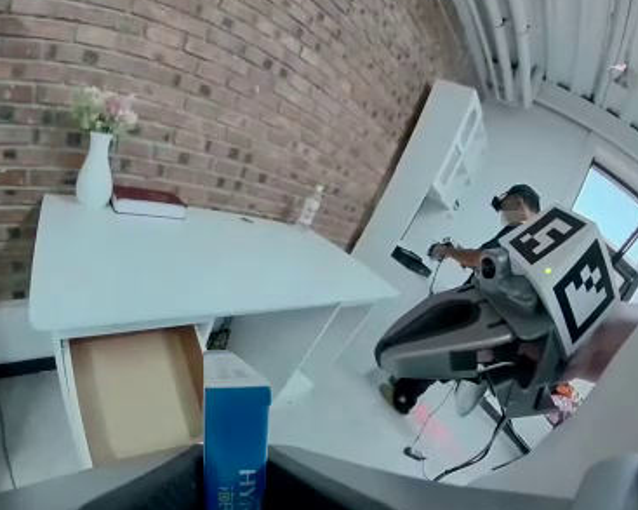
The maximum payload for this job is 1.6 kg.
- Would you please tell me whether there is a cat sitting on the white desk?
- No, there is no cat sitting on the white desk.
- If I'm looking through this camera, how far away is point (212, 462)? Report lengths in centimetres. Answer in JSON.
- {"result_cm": 6.9}
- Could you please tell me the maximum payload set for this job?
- The maximum payload set for this job is 1.6 kg.
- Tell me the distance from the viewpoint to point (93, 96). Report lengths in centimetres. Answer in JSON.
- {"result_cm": 51.2}
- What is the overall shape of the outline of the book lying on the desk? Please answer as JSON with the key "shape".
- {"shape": "rectangular"}
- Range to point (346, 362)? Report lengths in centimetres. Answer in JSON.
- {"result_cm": 211.0}
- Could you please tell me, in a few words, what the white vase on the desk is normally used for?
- Holding flowers
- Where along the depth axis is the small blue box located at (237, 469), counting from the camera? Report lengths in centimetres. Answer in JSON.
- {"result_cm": 7.2}
